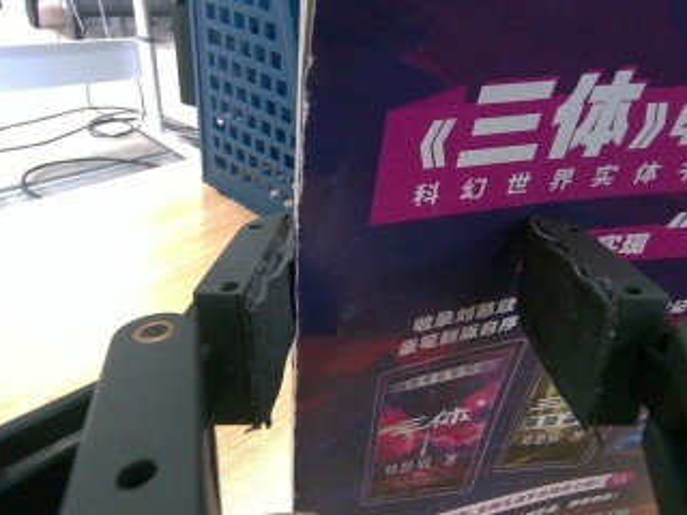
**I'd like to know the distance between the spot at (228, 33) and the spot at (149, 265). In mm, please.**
It's about 190 mm.

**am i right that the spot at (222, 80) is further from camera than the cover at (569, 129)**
Yes.

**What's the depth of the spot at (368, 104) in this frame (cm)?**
That's 8.7 cm.

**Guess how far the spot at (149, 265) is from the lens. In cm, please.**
The camera is 35.5 cm from the spot at (149, 265).

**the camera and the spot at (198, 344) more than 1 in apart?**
Yes.

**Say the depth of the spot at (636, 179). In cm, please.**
That's 10.9 cm.

